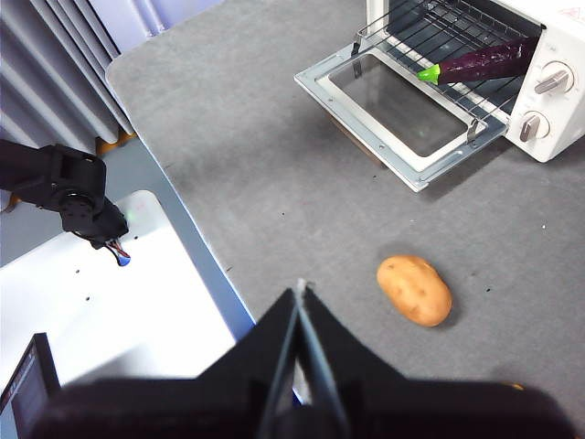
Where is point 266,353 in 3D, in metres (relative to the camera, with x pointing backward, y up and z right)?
(-0.088, -0.029, -0.007)

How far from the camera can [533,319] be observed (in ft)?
1.544

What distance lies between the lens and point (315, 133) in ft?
2.156

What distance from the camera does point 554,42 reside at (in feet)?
1.394

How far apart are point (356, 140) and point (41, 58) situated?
1220 millimetres

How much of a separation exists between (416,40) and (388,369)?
28.44 inches

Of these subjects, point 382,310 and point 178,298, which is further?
point 178,298

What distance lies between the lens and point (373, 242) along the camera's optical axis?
0.547 meters

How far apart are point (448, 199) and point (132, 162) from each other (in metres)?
1.444

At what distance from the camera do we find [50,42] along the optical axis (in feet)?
4.336

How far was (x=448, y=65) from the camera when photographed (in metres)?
0.539

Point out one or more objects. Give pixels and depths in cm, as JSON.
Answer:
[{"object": "white platform", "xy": [111, 312], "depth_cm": 54.7}, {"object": "oven", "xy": [548, 55], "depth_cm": 43.8}, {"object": "eggplant", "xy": [480, 62], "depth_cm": 52.7}]

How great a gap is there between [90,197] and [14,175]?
0.291 ft

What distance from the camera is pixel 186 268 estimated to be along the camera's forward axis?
0.567 metres

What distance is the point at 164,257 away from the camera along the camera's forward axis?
0.580 m

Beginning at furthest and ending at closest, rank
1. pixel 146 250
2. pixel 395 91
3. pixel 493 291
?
pixel 395 91 > pixel 146 250 > pixel 493 291

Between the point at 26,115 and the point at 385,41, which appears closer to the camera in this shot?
the point at 385,41

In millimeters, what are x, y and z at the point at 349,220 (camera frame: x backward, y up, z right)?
(-570, -4, 69)
